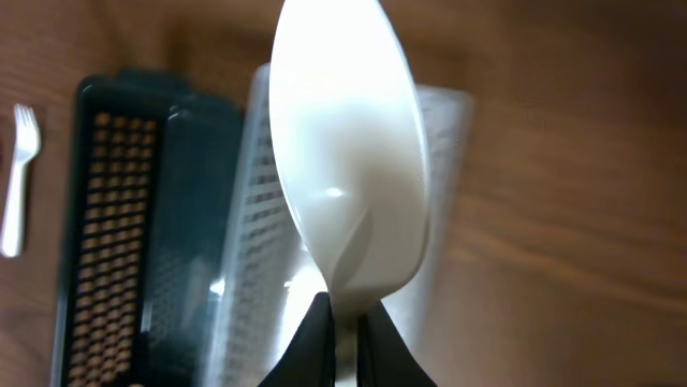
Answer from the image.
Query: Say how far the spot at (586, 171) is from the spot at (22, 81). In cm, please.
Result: 53.2
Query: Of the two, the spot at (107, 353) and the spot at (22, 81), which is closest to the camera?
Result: spot at (107, 353)
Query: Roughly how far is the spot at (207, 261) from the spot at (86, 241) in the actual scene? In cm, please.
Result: 9.8
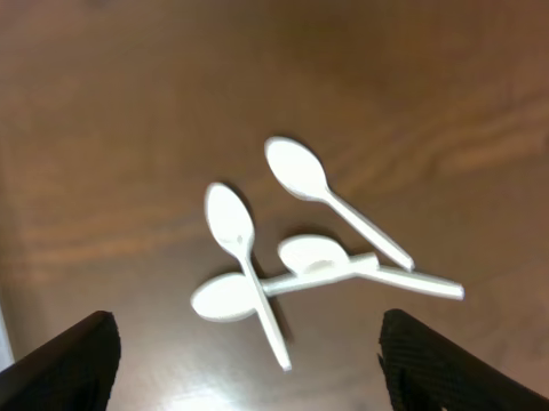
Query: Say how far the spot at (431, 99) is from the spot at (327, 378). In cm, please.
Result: 27.4
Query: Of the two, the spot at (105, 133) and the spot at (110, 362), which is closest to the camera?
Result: spot at (110, 362)
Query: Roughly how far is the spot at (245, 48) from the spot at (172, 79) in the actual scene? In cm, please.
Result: 7.7
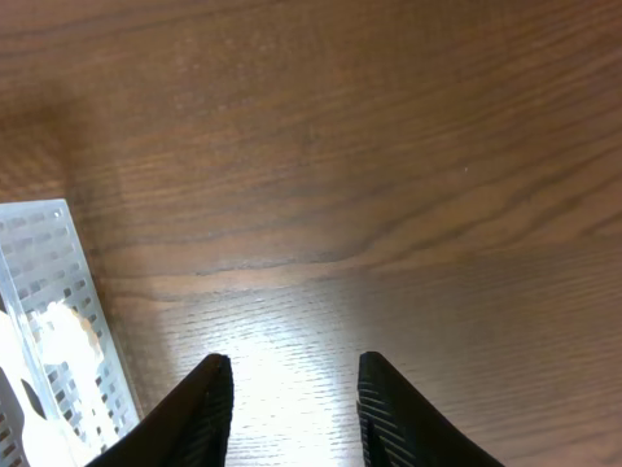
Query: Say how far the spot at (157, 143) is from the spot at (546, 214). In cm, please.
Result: 27.3
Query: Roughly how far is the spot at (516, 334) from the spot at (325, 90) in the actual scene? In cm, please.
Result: 21.9
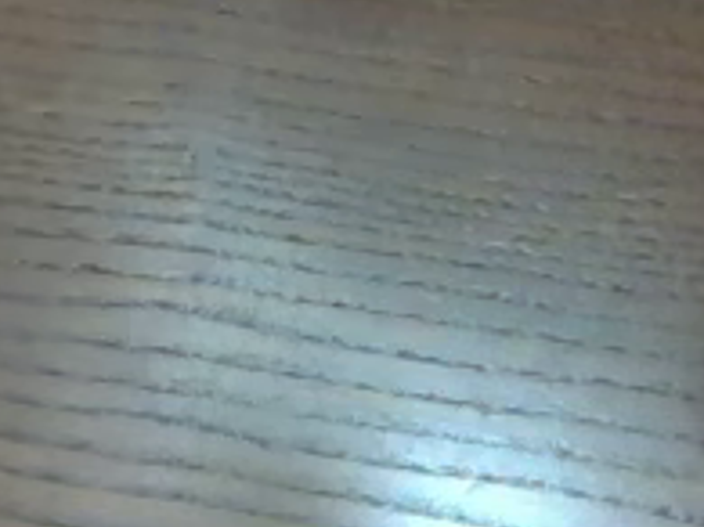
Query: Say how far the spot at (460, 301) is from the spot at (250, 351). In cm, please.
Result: 3.8
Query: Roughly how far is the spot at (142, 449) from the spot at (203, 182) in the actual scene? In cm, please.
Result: 5.2
